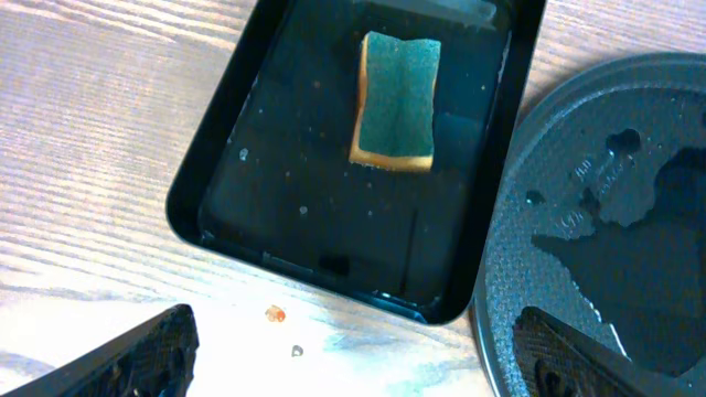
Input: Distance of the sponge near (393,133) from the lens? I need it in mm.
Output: 235 mm, roughly.
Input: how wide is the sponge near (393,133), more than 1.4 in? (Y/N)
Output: Y
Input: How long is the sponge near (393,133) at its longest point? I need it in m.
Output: Roughly 0.090 m.
